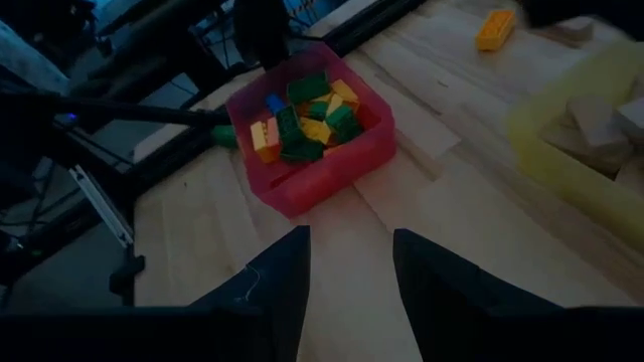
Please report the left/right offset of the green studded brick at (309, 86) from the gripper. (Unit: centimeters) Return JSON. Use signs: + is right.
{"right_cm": -3.4}

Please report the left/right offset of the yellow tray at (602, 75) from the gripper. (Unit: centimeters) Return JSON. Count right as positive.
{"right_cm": 26.6}

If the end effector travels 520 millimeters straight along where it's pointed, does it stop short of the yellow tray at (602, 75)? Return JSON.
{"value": false}

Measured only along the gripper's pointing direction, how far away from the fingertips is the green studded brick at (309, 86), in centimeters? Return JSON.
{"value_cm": 40.6}

